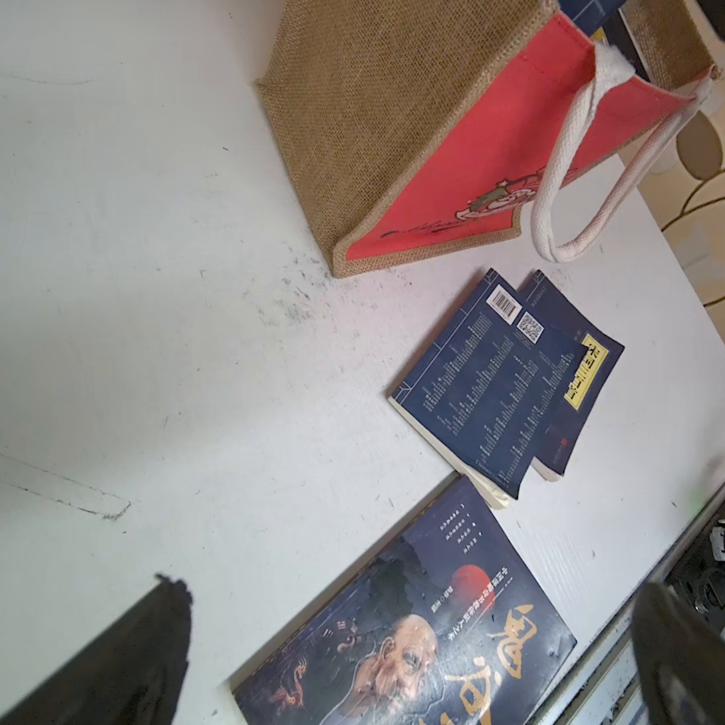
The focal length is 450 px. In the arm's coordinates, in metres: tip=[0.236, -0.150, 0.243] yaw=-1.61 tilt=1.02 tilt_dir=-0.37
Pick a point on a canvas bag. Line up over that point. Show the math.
Canvas bag: pixel (398, 94)
Where the gripper would land: (241, 598)
Gap right in the picture ≈ 0.029 m
Gap up in the picture ≈ 0.271 m
Picture right, in the arm's axes = (cos(yaw), sin(yaw)) = (cos(-1.61), sin(-1.61)) = (-0.039, -0.999)
Picture up, in the arm's axes = (-sin(yaw), cos(yaw)) = (0.999, -0.039)
Move = gap right × picture right + gap up × picture up = 0.029 × (-0.039, -0.999) + 0.271 × (0.999, -0.039) = (0.270, -0.040) m
New position = tip + move = (0.236, -0.150) + (0.270, -0.040) = (0.506, -0.190) m
Distance to move = √(0.270² + (-0.040)²) = 0.273 m
Lined up already (within 0.02 m)? 0.273 ≥ 0.02, so no
